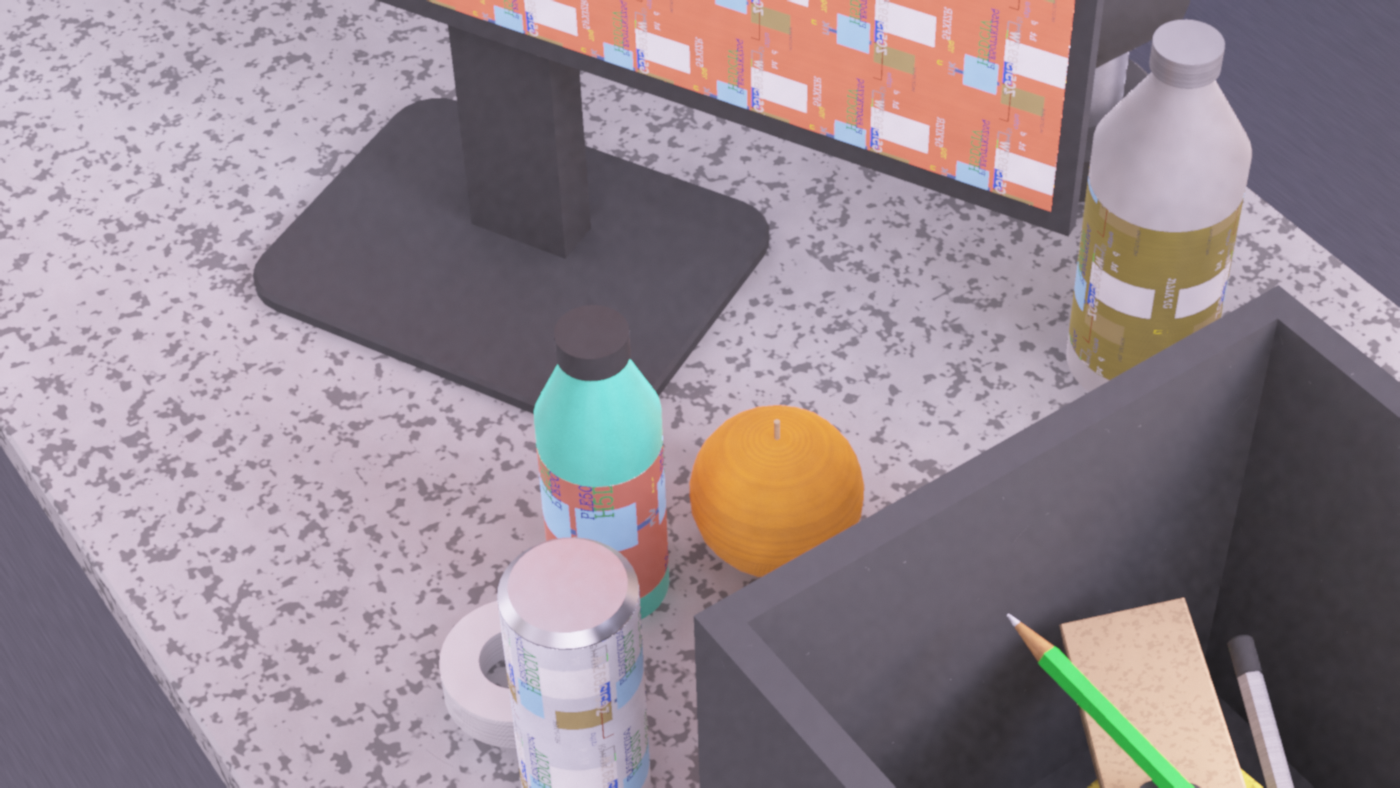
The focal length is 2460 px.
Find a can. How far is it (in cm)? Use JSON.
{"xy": [575, 666], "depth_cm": 91.2}
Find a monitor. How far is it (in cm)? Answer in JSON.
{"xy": [636, 230], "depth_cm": 123.1}
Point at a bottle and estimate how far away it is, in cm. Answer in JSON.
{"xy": [1158, 210], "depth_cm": 106.3}
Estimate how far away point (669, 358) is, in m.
1.170
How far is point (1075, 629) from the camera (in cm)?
90.3
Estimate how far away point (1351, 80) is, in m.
2.508
